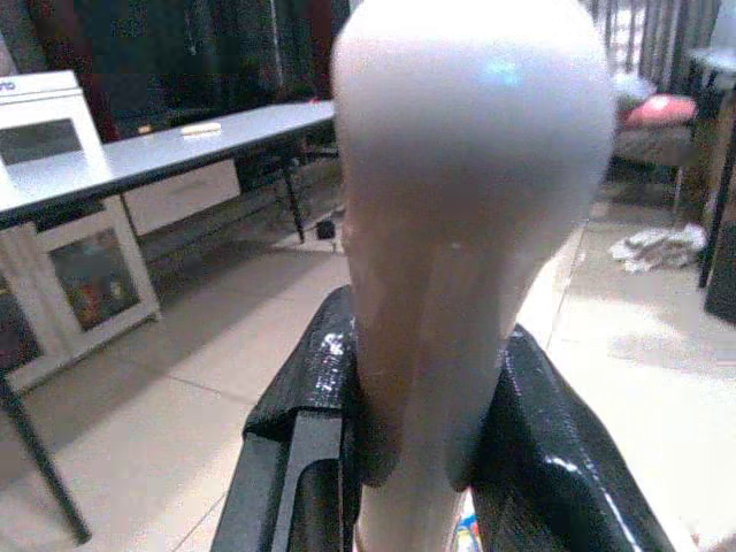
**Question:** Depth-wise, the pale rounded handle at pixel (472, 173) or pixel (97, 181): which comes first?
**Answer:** pale rounded handle at pixel (472, 173)

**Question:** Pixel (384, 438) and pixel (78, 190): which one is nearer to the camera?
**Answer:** pixel (384, 438)

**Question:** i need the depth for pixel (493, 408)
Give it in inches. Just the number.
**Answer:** 3

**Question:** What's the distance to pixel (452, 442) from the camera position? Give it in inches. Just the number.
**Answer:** 3

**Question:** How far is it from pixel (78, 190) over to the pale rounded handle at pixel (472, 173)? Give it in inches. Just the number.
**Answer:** 37

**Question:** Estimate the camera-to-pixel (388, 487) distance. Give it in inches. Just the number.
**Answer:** 3

